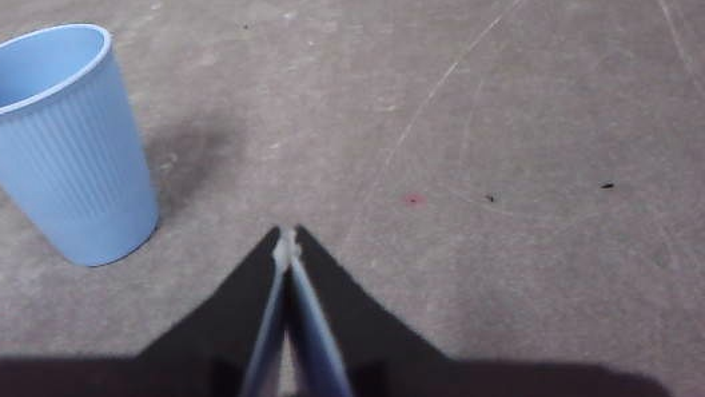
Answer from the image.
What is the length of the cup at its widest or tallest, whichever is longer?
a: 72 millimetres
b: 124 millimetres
b: 124 millimetres
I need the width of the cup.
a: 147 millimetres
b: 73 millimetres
b: 73 millimetres
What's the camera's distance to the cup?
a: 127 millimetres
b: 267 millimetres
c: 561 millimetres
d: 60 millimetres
b: 267 millimetres
